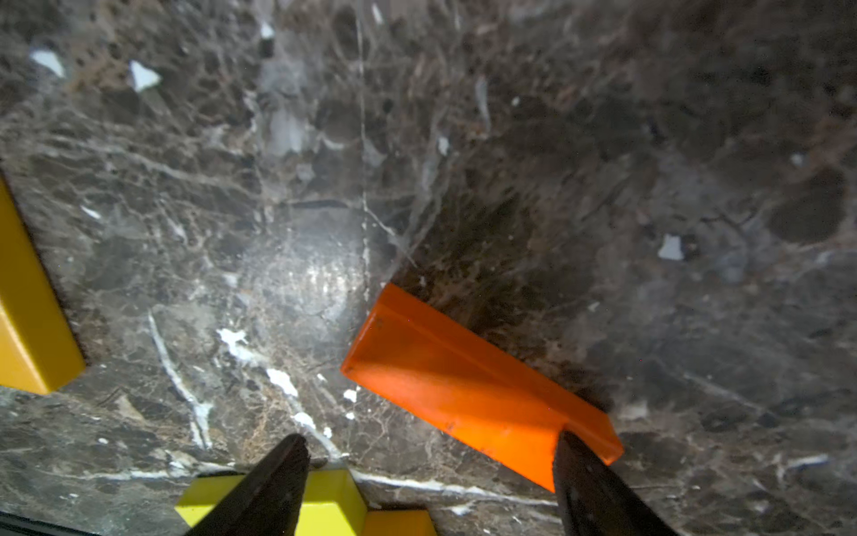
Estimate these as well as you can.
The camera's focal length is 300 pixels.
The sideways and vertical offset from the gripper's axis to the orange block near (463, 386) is 1.1 cm to the right and 1.9 cm up.
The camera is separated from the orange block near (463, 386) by 9.1 cm.
